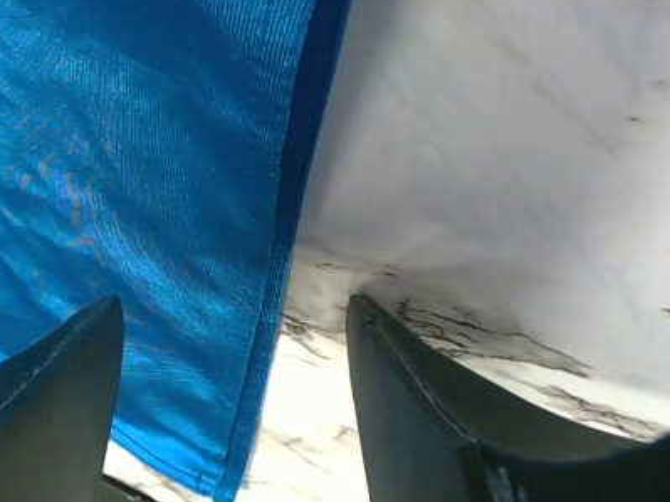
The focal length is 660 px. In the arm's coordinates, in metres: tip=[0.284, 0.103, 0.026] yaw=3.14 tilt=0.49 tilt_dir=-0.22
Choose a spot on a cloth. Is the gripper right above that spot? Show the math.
Cloth: pixel (29, 49)
Spot straight below the gripper: (251, 285)
Gap right in the picture ~ -0.052 m
Gap up in the picture ~ 0.048 m
Picture right, in the arm's axes = (cos(yaw), sin(yaw)) = (cos(3.14), sin(3.14)) = (-1.000, 0.002)
Picture up, in the arm's axes = (-sin(yaw), cos(yaw)) = (-0.002, -1.000)
Move = gap right * picture right + gap up * picture up = -0.052 * (-1.000, 0.002) + 0.048 * (-0.002, -1.000) = (0.052, -0.048) m
Goal = tip + move = (0.284, 0.103) + (0.052, -0.048) = (0.336, 0.055) m
Length of the move = sqrt(0.052**2 + (-0.048)**2) = 0.071 m
Lined up (within 0.02 m)? 0.071 >= 0.02, so no
